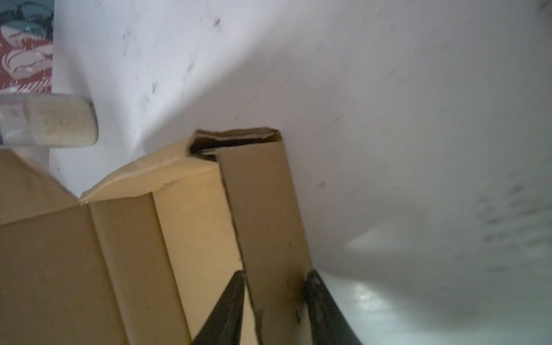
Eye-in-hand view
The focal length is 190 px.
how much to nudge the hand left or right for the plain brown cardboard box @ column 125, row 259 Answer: Left 12.5 cm.
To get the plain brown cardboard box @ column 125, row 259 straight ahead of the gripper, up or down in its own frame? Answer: Down.
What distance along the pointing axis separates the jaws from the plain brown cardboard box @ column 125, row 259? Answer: 5.4 cm.
